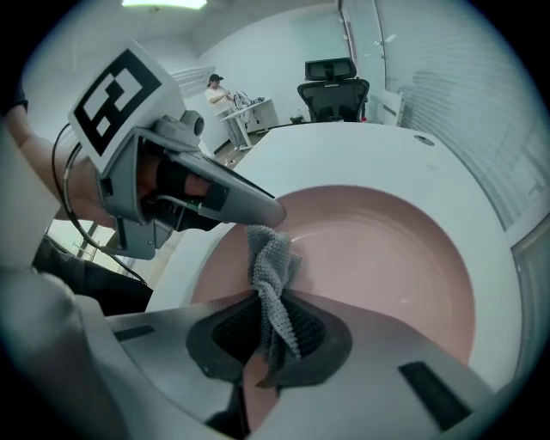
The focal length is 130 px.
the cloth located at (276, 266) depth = 106 mm
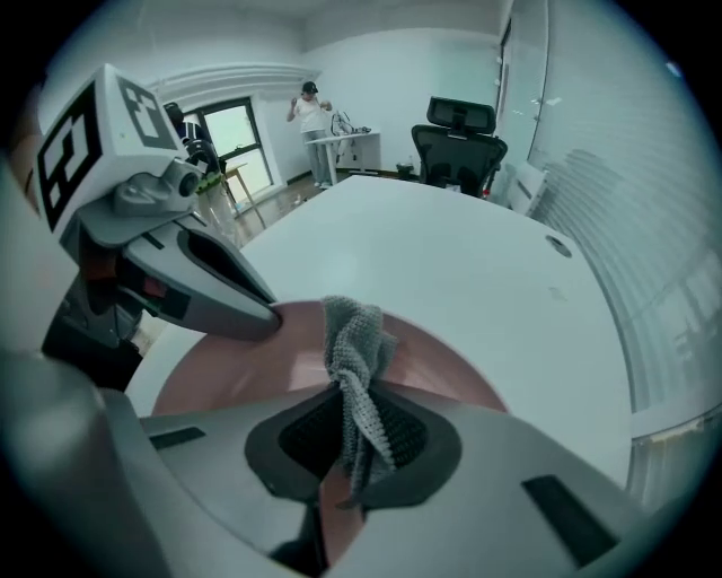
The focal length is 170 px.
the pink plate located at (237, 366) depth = 118 mm
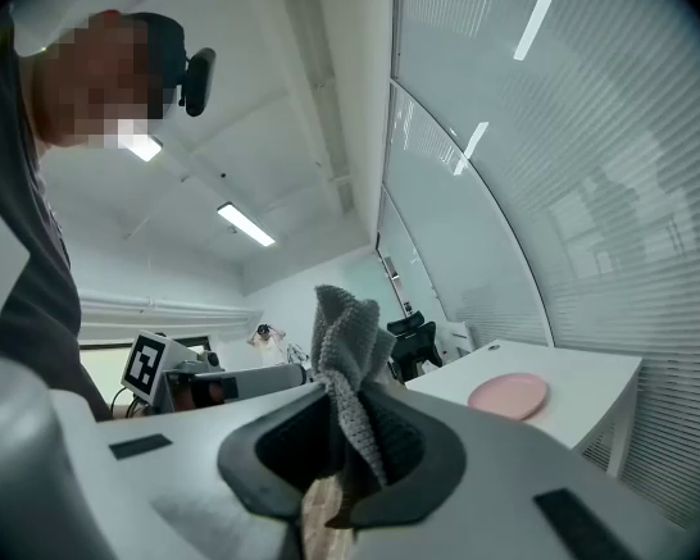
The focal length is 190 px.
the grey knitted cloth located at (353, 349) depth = 101 mm
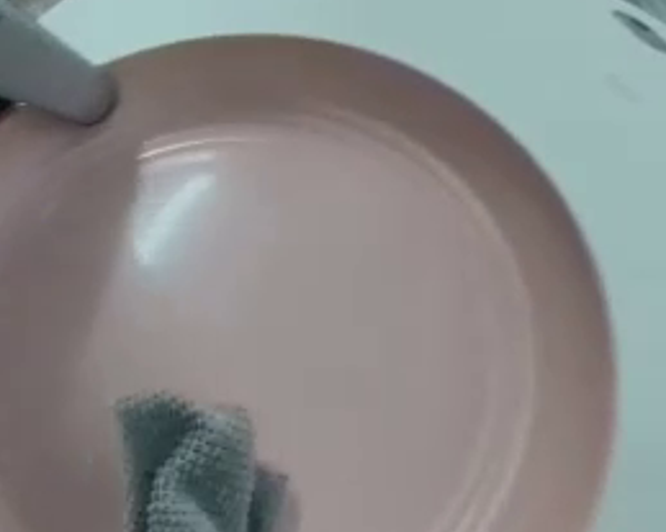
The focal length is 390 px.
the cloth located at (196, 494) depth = 86 mm
